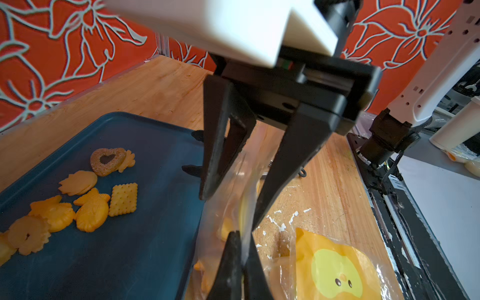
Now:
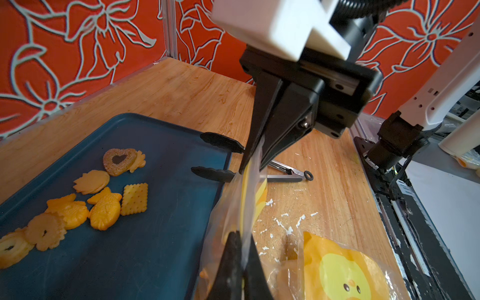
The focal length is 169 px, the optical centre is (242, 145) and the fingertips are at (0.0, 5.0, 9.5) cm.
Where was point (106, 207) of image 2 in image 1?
[93, 209]
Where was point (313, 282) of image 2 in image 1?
[305, 278]
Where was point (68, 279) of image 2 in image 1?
[53, 284]
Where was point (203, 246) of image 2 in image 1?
[196, 244]
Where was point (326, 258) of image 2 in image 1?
[318, 253]
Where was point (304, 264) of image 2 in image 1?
[296, 260]
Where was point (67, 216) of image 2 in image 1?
[51, 219]
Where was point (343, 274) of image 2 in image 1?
[335, 269]
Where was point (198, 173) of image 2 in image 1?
[189, 172]
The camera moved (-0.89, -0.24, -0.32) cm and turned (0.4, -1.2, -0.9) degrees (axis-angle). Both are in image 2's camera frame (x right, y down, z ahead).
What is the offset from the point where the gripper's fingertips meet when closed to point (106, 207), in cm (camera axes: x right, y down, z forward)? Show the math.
In image 1: (93, 209)
Lens distortion: small
Without the rotation = (93, 209) rotated by (-0.4, 1.2, 0.9) degrees = (98, 207)
Parallax in x = 98 - 106 = -8 px, too small to triangulate
Depth by eye ~ 23.2 cm
Right of the camera ~ -18.8 cm
Down from the camera ~ 8.1 cm
From the fingertips = (right, down, depth) - fingertips = (-18.8, 8.1, 23.2) - (0.0, 5.0, 9.5) = (-18.8, 3.1, 13.7) cm
Between the fingers? no
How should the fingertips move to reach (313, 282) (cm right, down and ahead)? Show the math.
In image 1: (305, 278)
Lens distortion: small
Without the rotation = (305, 278) rotated by (-0.4, 1.2, 0.9) degrees = (307, 282)
Parallax in x = 307 - 313 = -6 px, too small to triangulate
Depth by eye ~ 20.9 cm
Right of the camera ~ 8.8 cm
Down from the camera ~ 16.0 cm
From the fingertips = (right, down, depth) - fingertips = (8.8, 16.0, 20.9) - (0.0, 5.0, 9.5) = (8.8, 11.0, 11.4) cm
Between the fingers? no
